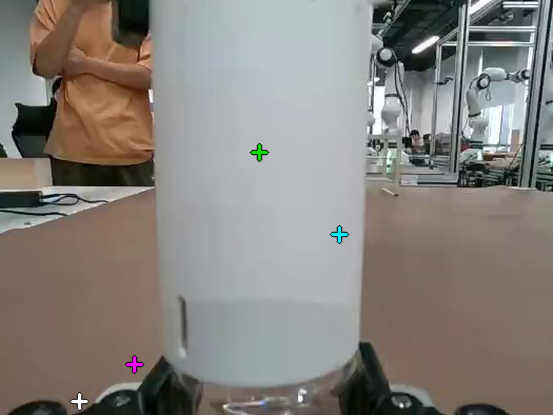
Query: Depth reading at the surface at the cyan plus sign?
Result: 10.4 cm
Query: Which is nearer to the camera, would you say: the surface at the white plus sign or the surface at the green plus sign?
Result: the surface at the green plus sign
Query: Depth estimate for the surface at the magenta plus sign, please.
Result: 25.1 cm
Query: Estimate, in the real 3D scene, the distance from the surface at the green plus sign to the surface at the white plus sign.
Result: 19.5 cm
